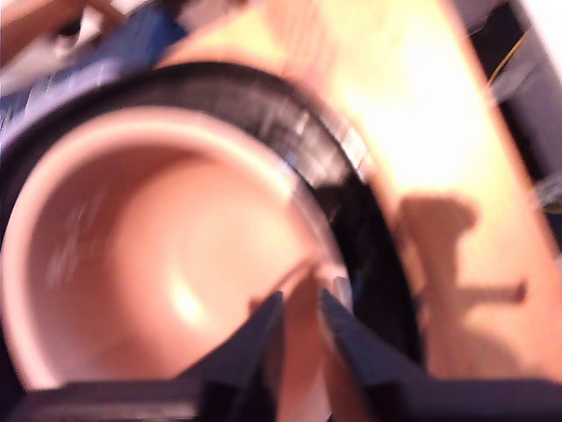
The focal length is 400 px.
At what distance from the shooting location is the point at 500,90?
0.735 meters

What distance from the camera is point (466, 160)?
1.015ft

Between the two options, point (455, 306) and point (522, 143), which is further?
point (522, 143)

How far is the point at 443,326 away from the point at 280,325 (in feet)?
0.835

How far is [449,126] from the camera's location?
311mm

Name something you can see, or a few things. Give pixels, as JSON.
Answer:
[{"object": "pot", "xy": [166, 255]}]

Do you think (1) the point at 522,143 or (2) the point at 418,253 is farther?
(1) the point at 522,143

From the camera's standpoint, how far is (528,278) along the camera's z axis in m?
0.307

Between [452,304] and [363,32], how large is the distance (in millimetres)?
233

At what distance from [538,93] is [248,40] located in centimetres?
55.6

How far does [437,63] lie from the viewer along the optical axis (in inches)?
12.25

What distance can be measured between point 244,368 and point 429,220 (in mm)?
268

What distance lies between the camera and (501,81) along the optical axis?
71.8 cm

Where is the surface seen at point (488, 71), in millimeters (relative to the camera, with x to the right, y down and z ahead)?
(372, -251, 727)

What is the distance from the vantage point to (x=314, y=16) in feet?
1.106

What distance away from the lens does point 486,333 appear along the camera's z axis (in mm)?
317

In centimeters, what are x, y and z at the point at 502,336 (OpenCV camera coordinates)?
(17.2, 9.9, 31.4)
